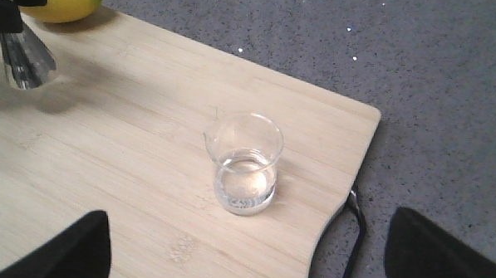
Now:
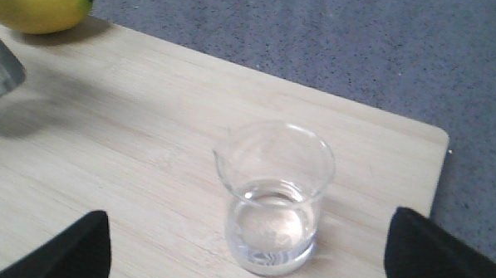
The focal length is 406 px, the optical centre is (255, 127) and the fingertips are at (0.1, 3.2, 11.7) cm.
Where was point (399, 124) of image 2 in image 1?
[345, 104]
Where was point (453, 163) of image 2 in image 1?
[384, 134]
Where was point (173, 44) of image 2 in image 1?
[169, 32]
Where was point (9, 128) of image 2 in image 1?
[48, 105]
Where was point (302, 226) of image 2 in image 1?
[266, 182]
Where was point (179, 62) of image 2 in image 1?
[175, 49]
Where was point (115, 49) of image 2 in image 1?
[122, 36]
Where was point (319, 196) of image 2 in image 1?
[276, 162]
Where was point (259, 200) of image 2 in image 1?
[236, 164]
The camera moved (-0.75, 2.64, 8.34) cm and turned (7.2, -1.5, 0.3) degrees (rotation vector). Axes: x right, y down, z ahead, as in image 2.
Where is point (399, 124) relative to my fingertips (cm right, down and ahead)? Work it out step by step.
Same point in image 1: (345, 104)
Lens distortion: small
Corrected for the turn = (345, 104) rotated by (-7.2, 1.5, -0.3) degrees = (356, 155)
Parallax in x = 356 - 399 = -43 px
Pixels from centre = 356 - 255 = 101 px
Depth = (focal length * move right - pixels from centre * move ahead) / parallax = (406 * (-0.75) - 101 * 8.34) / (-43) = (-304.5 - 842.34) / (-43) = -1146.84 / (-43) = 26.7 cm
Right of the camera = (x - centre x) * depth / focal length = (399 - 255) * 26.7 / 406 = 9.5 cm
Down from the camera = (y - centre y) * depth / focal length = (124 - 127) * 26.7 / 406 = -0.2 cm
From the fingertips = (right, down, depth) - fingertips = (9.5, -0.2, 26.7) - (0.1, 3.2, 11.7) = (9.4, -3.4, 15.0) cm
If I closed now, would that point be between the fingertips? no
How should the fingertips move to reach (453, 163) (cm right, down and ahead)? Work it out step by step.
Same point in image 1: (384, 134)
Lens distortion: small
Corrected for the turn = (384, 134) rotated by (-7.2, 1.5, -0.3) degrees = (397, 185)
Parallax in x = 397 - 453 = -56 px
Pixels from centre = 397 - 255 = 142 px
Depth = (focal length * move right - pixels from centre * move ahead) / parallax = (406 * (-0.75) - 142 * 8.34) / (-56) = (-304.5 - 1184.28) / (-56) = -1488.78 / (-56) = 26.6 cm
Right of the camera ~ 12.8 cm
Down from the camera ~ 2.4 cm
From the fingertips = (right, down, depth) - fingertips = (12.8, 2.4, 26.6) - (0.1, 3.2, 11.7) = (12.7, -0.8, 14.9) cm
If I closed now, would that point be between the fingertips? no
